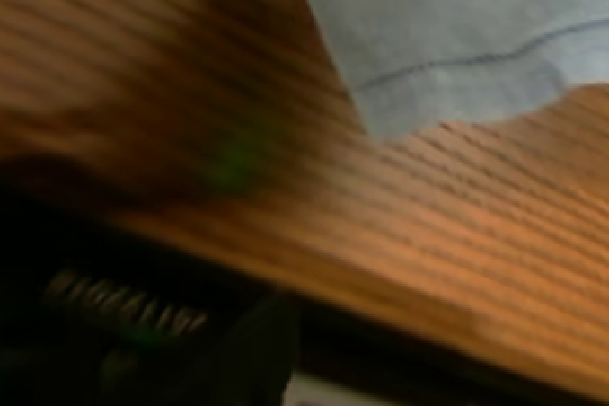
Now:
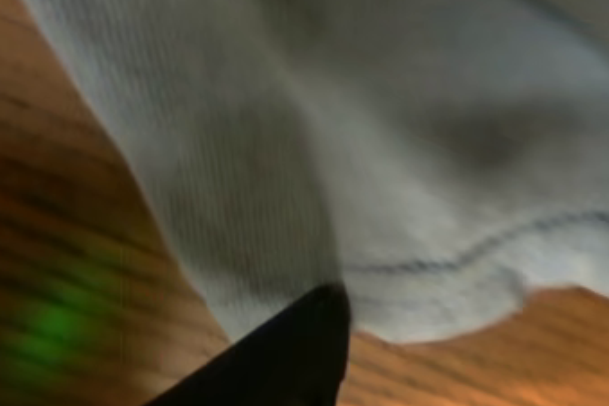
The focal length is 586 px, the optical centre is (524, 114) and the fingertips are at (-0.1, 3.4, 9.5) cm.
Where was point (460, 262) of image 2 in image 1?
[517, 53]
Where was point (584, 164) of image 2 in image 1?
out of view
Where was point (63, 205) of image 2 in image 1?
[265, 23]
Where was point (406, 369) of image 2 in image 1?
[483, 159]
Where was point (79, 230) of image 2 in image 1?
[274, 43]
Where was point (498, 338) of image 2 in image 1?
[548, 134]
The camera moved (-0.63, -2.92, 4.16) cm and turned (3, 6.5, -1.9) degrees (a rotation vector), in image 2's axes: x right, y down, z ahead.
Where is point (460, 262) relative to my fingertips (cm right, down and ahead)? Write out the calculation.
Same point in image 1: (517, 53)
Lens distortion: small
With the camera's turn undone = (517, 53) rotated by (-3, -6.5, 1.9) degrees = (452, 82)
Shift in y = 82 - 262 = -180 px
Pixels from centre = 82 - 114 = -32 px
Depth = (focal length * move down - pixels from centre * move ahead) / shift = (586 * (-2.92) - (-32) * 4.16) / (-180) = (-1711.12 - (-133.12)) / (-180) = -1578 / (-180) = 8.8 cm
Right of the camera = (x - centre x) * depth / focal length = (460 - 524) * 8.8 / 586 = -1.0 cm
Down from the camera = (y - centre y) * depth / focal length = (262 - 114) * 8.8 / 586 = 2.2 cm
From the fingertips = (right, down, depth) - fingertips = (-1.0, 2.2, 8.8) - (-0.1, 3.4, 9.5) = (-0.9, -1.2, -0.7) cm
Between the fingers? maybe
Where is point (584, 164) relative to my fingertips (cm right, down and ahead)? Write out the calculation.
Same point in image 1: out of view, so can't triangulate
Depth by eye: about 8.8 cm
Right of the camera = (x - centre x) * depth / focal length = (584 - 524) * 8.8 / 586 = 0.9 cm
Down from the camera = (y - centre y) * depth / focal length = (164 - 114) * 8.8 / 586 = 0.8 cm
From the fingertips = (right, down, depth) - fingertips = (0.9, 0.8, 8.8) - (-0.1, 3.4, 9.5) = (1.0, -2.6, -0.7) cm
Between the fingers? no
